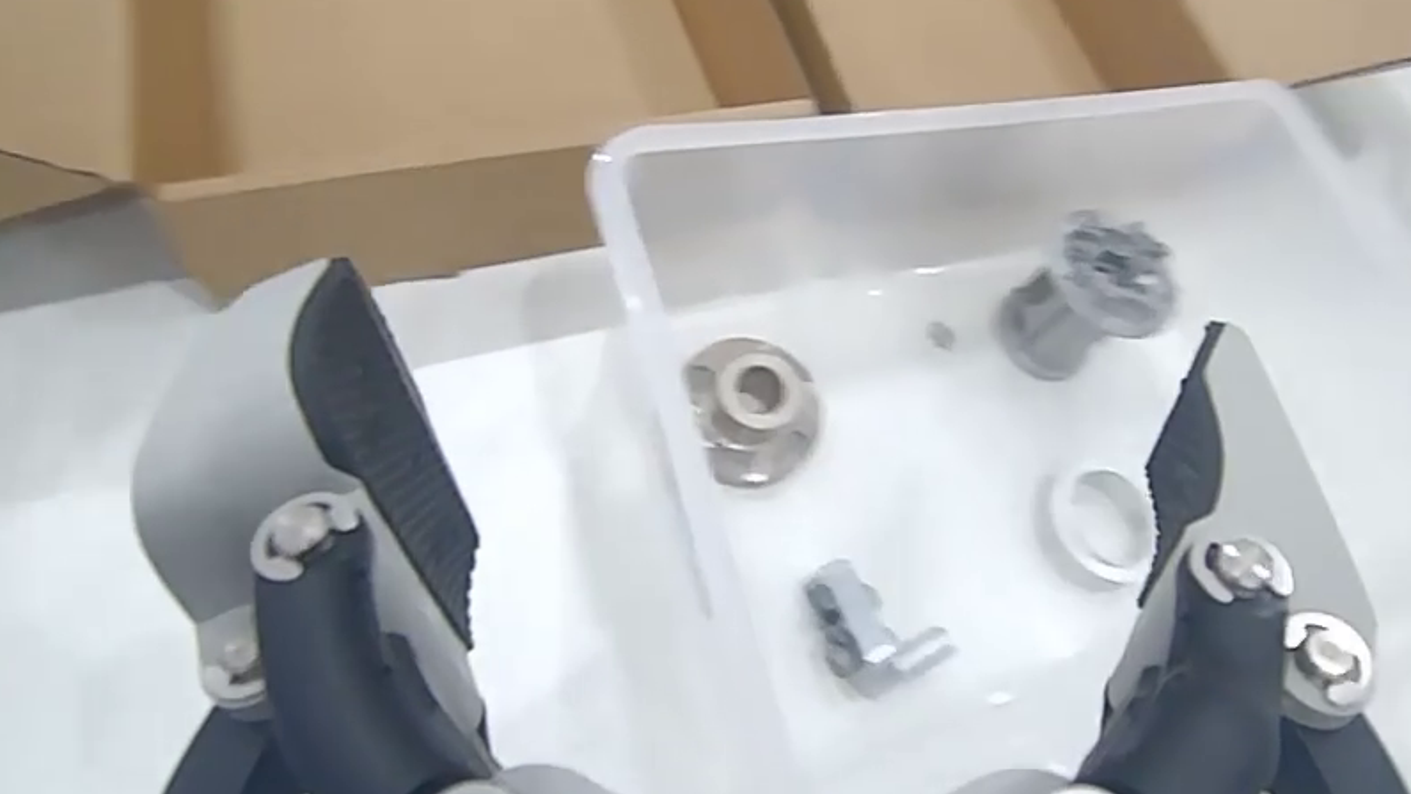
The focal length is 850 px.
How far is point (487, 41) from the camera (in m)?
0.37
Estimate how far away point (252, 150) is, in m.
0.33
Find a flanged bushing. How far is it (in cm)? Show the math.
Location: (744, 400)
Edge pixels: (734, 338), (778, 482)
Size in the image = √((778 - 734)² + (482 - 338)²) = 151 px
Real size ≈ 5.6 cm
Depth = focal length × real size / size in the image = 850 × 5.6 / 151 = 31.5 cm
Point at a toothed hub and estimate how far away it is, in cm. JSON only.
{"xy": [1092, 292], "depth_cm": 31.7}
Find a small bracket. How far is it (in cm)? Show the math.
Location: (870, 627)
Edge pixels: (804, 592), (916, 674)
Size in the image = √((916 - 804)² + (674 - 592)²) = 139 px
Real size ≈ 4.5 cm
Depth = focal length × real size / size in the image = 850 × 4.5 / 139 = 27.5 cm
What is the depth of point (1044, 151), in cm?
34.5
